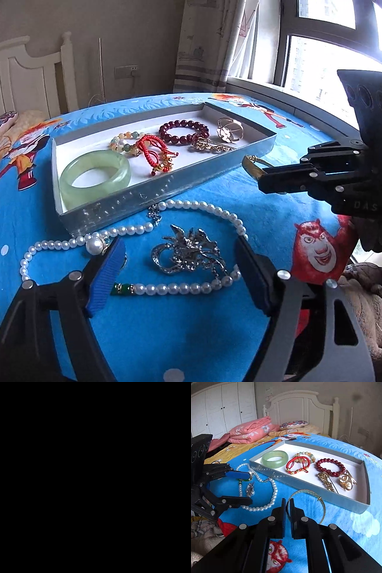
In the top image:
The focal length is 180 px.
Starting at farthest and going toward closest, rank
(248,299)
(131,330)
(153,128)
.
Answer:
(153,128), (248,299), (131,330)

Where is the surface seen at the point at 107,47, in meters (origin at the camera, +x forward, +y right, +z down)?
(0.765, -0.498, -0.888)

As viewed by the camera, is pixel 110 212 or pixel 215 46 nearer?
pixel 110 212

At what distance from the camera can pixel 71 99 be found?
83.1 cm

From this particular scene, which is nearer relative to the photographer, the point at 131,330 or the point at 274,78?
the point at 131,330

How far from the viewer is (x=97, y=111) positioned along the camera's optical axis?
38.2 centimetres

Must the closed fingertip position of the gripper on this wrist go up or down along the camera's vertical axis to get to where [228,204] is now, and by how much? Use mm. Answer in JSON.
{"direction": "up", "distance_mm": 24}

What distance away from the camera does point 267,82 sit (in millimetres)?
910

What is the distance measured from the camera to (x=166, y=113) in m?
0.302

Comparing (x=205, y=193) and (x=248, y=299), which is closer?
(x=248, y=299)

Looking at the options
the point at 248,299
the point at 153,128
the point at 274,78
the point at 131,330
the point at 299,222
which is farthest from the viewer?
the point at 274,78

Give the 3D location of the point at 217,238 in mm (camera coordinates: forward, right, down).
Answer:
(142, 21, 38)

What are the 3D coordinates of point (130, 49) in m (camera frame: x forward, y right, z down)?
(0.845, -0.364, -0.910)

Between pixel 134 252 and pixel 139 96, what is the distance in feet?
4.017

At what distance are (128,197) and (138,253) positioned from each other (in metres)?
0.044

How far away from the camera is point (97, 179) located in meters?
0.179

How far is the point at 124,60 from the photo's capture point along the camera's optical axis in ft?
2.879

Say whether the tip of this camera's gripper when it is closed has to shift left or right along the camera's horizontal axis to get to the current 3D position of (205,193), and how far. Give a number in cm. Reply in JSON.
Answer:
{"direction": "right", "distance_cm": 2.3}

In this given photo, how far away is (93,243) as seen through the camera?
115 millimetres

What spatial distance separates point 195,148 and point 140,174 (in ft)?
0.294

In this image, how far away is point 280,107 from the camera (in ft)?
1.872

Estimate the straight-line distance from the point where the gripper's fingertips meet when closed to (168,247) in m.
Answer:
0.012

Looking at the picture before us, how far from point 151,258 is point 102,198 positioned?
0.056 meters

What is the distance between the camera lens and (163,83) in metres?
1.114

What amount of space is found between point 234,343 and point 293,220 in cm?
12.9

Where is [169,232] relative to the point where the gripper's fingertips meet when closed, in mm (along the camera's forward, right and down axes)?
(13, -9, -3)

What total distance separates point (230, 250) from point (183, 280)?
4.4 centimetres
